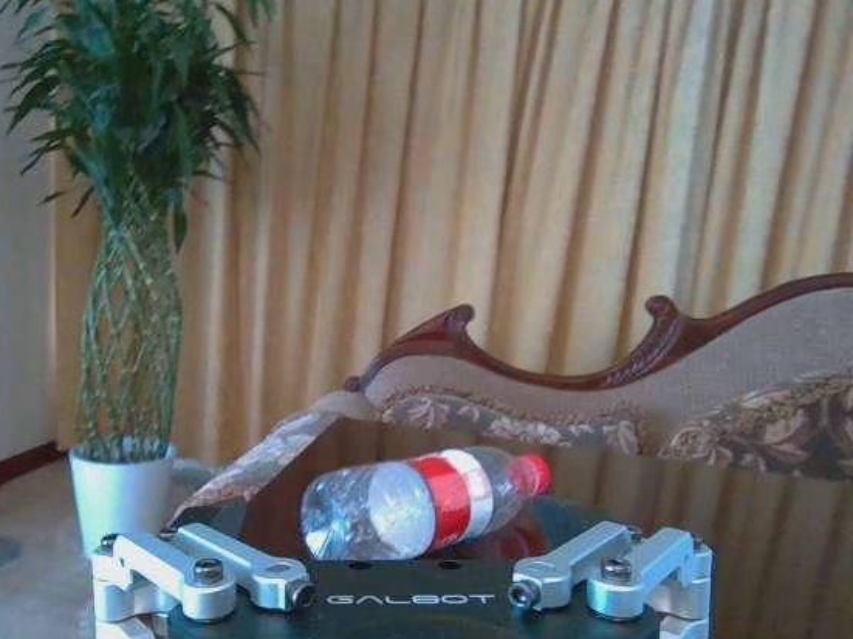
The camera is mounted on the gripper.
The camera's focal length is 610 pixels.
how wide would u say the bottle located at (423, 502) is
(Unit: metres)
0.060m
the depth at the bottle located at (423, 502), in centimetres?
37.6cm
